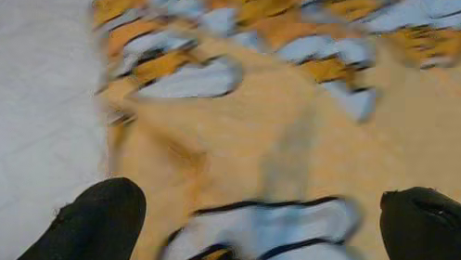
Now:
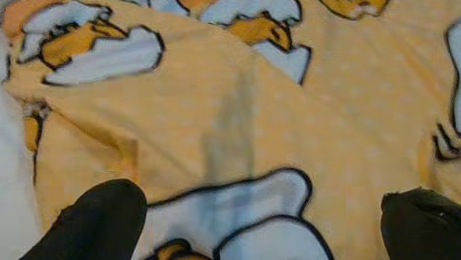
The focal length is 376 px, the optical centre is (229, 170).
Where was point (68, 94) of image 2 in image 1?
[150, 108]
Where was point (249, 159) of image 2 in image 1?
[303, 184]
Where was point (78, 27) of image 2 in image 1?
[166, 53]
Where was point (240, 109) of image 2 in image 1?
[300, 139]
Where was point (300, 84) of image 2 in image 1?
[360, 122]
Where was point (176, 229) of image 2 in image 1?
[225, 236]
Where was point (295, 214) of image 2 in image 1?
[338, 241]
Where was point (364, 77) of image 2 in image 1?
[426, 124]
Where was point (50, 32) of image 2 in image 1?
[144, 55]
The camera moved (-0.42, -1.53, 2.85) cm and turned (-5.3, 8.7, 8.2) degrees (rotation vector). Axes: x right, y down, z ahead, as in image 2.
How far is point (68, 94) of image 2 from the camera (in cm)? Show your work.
Same point in image 1: (150, 108)
Lens distortion: small
Without the rotation = (150, 108) rotated by (5.3, -8.7, -8.2) degrees = (75, 85)
Shift in y = 85 − 94 = -9 px, too small to triangulate
Depth by eye ≈ 36.8 cm
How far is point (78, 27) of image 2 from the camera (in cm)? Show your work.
Same point in image 1: (166, 53)
Lens distortion: small
Without the rotation = (166, 53) rotated by (5.3, -8.7, -8.2) degrees = (82, 23)
Shift in x = 82 − 78 = 4 px, too small to triangulate
Depth by eye ≈ 46.9 cm
